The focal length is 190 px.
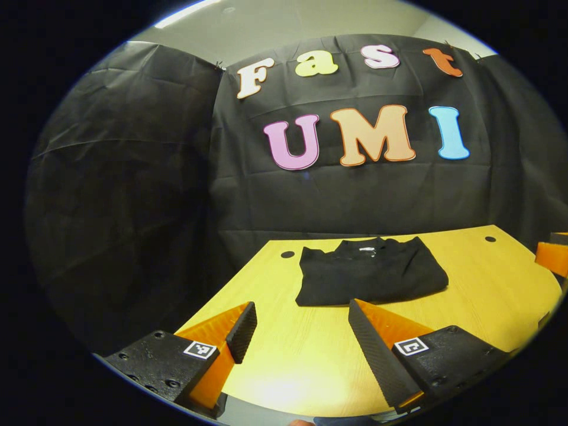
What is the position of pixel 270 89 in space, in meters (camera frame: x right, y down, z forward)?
(-0.096, -0.764, 0.815)

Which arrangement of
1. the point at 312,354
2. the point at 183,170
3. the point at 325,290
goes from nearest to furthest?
the point at 312,354, the point at 325,290, the point at 183,170

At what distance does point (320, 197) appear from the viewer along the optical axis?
33.65 inches

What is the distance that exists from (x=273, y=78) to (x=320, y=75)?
10.68 inches

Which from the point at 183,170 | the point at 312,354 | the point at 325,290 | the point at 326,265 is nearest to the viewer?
the point at 312,354

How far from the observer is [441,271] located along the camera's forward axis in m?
0.320

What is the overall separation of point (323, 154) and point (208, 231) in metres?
0.738

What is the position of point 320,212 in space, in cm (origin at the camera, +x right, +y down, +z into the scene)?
(17.1, -0.5, 87.1)

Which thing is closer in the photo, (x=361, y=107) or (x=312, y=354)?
(x=312, y=354)

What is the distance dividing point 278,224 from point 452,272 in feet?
2.621

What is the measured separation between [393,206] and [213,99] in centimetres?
123.7

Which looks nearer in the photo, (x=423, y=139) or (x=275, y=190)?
(x=423, y=139)

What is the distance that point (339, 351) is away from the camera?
0.225 metres

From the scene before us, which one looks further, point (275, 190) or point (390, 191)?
point (275, 190)

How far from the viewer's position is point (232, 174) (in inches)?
38.62

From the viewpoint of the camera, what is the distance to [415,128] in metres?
0.570

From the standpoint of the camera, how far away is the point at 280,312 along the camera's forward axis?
14.14 inches

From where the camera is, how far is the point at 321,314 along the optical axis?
333 millimetres

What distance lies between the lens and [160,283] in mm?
556

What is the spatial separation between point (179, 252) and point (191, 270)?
121 mm

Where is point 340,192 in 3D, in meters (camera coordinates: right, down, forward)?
(0.253, -0.105, 0.811)

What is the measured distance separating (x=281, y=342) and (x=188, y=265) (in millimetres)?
650

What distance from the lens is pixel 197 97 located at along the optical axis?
0.779 metres
